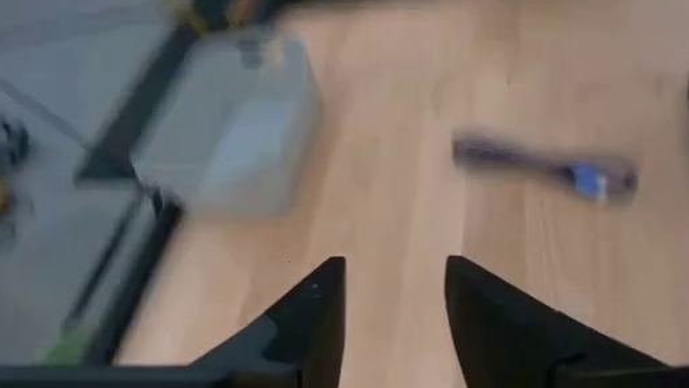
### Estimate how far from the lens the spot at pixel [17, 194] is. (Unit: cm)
224.5 cm.

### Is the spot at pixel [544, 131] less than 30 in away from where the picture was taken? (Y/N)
Y.

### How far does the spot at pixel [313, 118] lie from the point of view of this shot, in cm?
49.2 cm.

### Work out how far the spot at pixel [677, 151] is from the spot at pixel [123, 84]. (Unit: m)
2.741 m.

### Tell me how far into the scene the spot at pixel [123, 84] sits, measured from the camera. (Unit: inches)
99.6 in.

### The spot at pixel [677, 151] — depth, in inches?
13.5 in.

